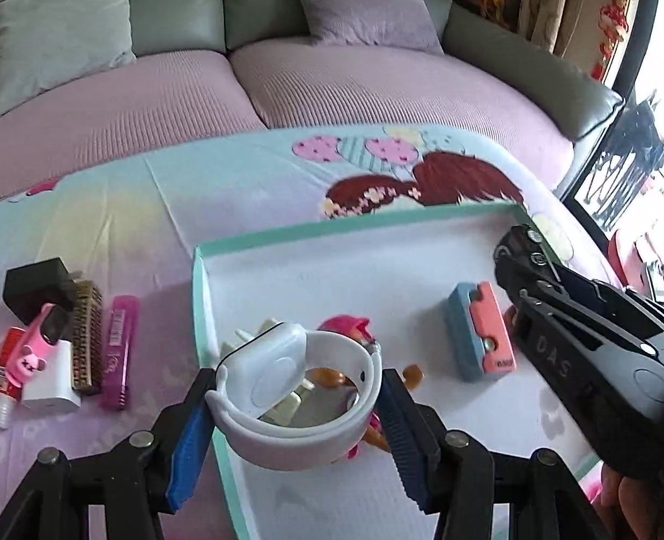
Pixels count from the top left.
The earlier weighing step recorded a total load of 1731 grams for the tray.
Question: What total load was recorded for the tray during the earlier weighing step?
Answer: 1731 grams.

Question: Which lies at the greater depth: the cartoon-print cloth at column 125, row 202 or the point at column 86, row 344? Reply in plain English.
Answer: I'd go with the cartoon-print cloth.

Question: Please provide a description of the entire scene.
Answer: A table covered with a pastel cartoon-print cloth stands in front of a pink and grey-green sofa with cushions. A white tray with a green rim holds several small objects, and further small items lie on the cloth to its left. Black gripper parts are visible in the foreground and on the right, where part of a hand can also be seen.

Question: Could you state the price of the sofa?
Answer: The price of the sofa cannot be determined from the photo.

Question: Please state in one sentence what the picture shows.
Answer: The picture shows black gripper jaws holding a white ring-shaped object above a tray of small items on a cloth-covered table.

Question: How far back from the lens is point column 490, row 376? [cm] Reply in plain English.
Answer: It's roughly 19.0 cm from the lens.

